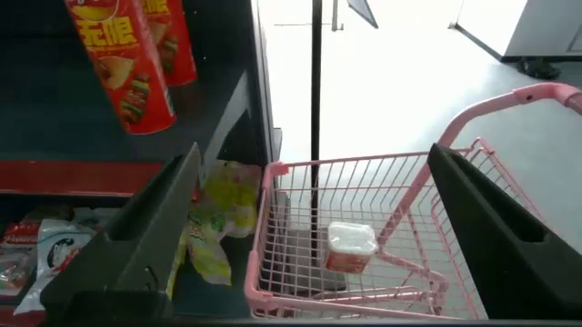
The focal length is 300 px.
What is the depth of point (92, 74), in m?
0.557
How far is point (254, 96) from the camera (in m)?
0.593
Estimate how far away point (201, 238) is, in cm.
58.3
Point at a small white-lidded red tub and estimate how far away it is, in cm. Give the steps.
Pixel: (350, 247)
Edges: (327, 246), (376, 249)
Size in pixels = √((376 − 327)² + (249 − 246)²) = 49 px
Actual size ≈ 8.7 cm
Depth = focal length × actual size ÷ size in pixels = 300 × 8.7 ÷ 49 = 53.3 cm
